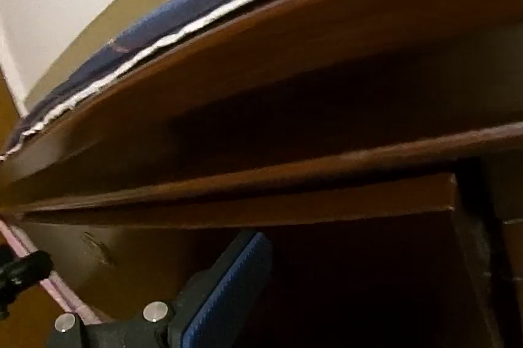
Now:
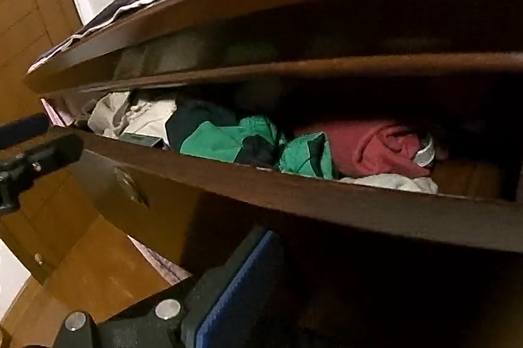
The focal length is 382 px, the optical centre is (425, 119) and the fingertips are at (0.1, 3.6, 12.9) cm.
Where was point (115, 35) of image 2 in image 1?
[36, 153]
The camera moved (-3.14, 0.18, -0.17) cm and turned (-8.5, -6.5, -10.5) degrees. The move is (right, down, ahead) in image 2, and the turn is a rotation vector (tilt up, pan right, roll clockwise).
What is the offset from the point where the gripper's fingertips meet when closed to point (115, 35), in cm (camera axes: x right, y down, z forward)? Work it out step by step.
In image 1: (36, 153)
Lens distortion: too large to triangulate
Estimated depth: about 16.9 cm
Right of the camera: about -18.8 cm
Down from the camera: about -5.1 cm
From the fingertips = (right, down, depth) - fingertips = (-18.8, -5.1, 16.9) - (0.1, 3.6, 12.9) = (-18.9, -8.7, 4.0) cm
Is that point where the fingertips would close? no
